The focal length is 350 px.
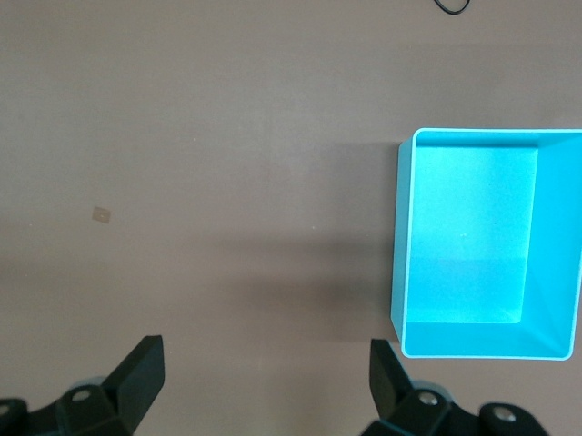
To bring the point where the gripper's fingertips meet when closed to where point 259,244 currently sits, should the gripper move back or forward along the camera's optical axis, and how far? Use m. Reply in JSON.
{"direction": "forward", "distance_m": 0.419}

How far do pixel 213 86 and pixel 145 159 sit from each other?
161 millimetres

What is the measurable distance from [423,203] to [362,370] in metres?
0.305

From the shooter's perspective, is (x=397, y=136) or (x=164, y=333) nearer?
(x=397, y=136)

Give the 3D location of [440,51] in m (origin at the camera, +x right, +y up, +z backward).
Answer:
(0.226, 0.259, -0.536)

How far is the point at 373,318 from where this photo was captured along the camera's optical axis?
59.6cm

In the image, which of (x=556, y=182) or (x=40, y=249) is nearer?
(x=556, y=182)

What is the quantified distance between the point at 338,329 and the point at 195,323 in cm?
24.7

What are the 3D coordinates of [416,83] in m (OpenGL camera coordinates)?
(0.192, 0.212, -0.543)

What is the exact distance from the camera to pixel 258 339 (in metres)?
0.606

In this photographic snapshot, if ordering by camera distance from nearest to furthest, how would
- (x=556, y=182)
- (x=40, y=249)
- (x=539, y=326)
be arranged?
(x=556, y=182)
(x=539, y=326)
(x=40, y=249)

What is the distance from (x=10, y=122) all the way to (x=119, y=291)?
32.6 cm

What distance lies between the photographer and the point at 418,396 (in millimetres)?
105

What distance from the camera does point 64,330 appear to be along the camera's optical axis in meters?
0.612

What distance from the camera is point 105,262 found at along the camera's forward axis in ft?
1.948

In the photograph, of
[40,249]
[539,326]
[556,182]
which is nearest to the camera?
[556,182]

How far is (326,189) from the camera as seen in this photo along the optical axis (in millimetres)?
569

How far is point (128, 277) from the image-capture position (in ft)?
1.956

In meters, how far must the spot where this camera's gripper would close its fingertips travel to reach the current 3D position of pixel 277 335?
0.462

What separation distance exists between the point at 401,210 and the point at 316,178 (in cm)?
14.0

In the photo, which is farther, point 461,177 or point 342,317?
point 342,317

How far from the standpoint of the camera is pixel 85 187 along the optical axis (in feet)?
1.893

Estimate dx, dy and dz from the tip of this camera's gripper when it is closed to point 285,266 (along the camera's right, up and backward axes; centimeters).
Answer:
(-0.1, -1.9, -42.4)

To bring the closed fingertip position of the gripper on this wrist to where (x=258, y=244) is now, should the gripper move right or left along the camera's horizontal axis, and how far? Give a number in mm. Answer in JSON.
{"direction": "left", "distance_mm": 46}

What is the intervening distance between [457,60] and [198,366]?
2.166 feet

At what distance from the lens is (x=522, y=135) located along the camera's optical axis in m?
0.472

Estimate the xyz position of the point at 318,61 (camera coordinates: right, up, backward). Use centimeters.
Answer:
(3.9, 24.5, -54.2)
